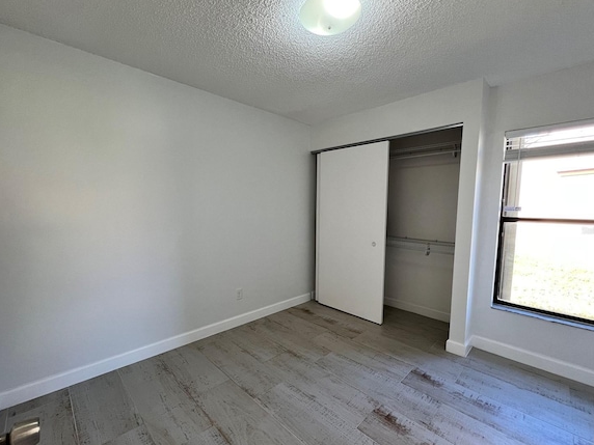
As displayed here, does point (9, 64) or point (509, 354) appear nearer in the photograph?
point (9, 64)

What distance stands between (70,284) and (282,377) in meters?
1.70

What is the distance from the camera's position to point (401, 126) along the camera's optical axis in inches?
105

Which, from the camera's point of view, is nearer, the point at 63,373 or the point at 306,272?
the point at 63,373

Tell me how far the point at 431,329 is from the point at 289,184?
2.28 metres

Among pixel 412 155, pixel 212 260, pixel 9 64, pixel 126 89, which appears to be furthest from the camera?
pixel 412 155

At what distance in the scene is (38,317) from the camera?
170 cm

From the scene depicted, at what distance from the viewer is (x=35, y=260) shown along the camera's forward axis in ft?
5.52

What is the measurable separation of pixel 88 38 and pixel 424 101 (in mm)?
2645

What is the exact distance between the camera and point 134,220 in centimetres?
209

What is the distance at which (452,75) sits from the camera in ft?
7.10

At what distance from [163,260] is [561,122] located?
11.0 feet

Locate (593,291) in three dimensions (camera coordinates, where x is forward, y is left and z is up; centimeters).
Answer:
(207, -226, -54)

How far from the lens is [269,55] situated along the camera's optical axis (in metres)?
1.88

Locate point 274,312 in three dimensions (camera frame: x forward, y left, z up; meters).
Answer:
(3.17, 0.28, -1.11)

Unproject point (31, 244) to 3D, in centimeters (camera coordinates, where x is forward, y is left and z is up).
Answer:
(167, 175, -15)

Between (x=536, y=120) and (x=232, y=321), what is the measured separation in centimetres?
326

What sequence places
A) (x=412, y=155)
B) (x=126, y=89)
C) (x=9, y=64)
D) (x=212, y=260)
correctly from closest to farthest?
(x=9, y=64)
(x=126, y=89)
(x=212, y=260)
(x=412, y=155)

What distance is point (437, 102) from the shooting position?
2429mm

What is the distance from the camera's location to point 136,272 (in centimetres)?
211

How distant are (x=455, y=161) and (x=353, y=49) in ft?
6.10

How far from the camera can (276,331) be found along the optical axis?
2724 millimetres

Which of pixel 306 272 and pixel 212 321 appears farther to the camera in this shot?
pixel 306 272
